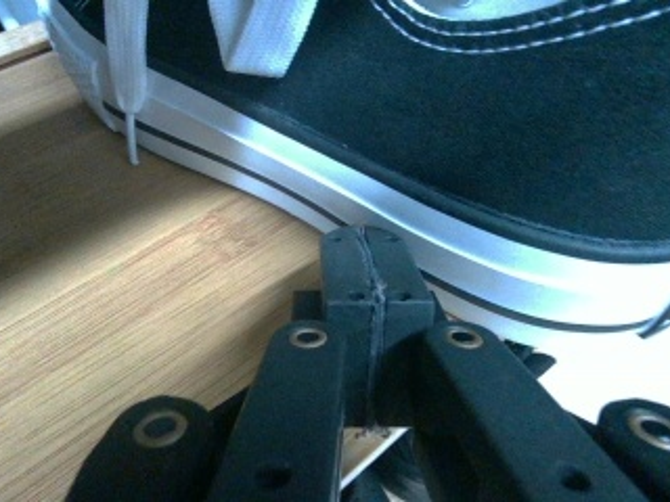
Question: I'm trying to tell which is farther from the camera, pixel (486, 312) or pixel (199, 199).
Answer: Pixel (199, 199).

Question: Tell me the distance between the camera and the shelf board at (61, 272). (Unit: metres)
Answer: 0.121 m.

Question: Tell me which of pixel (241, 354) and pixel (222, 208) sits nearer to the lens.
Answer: Pixel (241, 354).

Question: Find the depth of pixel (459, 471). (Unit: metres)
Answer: 0.061 m.

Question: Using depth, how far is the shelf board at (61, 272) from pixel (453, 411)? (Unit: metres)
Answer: 0.110 m.

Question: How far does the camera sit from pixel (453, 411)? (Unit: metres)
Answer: 0.061 m.

